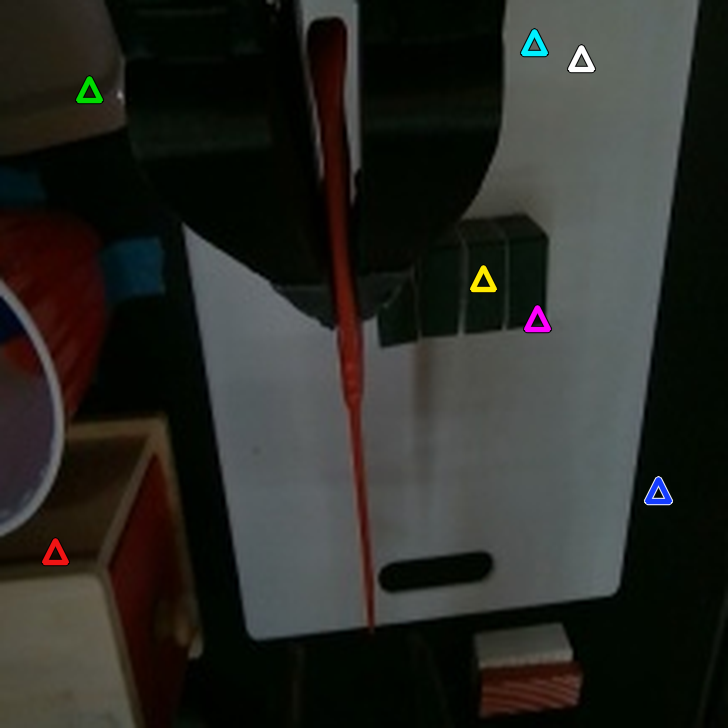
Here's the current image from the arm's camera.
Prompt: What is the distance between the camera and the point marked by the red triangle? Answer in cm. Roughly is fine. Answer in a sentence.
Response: The z-distance from the camera to the point marked by the red triangle is 25 cm.

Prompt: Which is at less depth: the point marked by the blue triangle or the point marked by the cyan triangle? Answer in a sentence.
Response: Between the point marked by the blue triangle and the point marked by the cyan triangle, the one more in the foreground is the point marked by the cyan triangle.

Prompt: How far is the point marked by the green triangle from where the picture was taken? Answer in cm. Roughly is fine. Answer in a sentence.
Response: The point marked by the green triangle is at a depth of 26 cm.

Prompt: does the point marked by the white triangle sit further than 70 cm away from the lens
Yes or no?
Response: no

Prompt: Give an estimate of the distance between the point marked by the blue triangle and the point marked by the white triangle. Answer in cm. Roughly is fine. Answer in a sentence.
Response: The estimated distance from the point marked by the white triangle to the point marked by the blue triangle is 23 cm.

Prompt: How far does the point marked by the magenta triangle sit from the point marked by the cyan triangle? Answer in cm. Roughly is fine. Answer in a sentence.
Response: The straight-line distance between the point marked by the cyan triangle and the point marked by the magenta triangle is 11 cm.

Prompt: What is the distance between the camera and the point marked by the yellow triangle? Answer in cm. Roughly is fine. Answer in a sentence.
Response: The z-distance from the camera to the point marked by the yellow triangle is 27 cm.

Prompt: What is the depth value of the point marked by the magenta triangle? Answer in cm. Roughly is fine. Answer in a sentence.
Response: From the lens, the point marked by the magenta triangle is about 28 cm away.

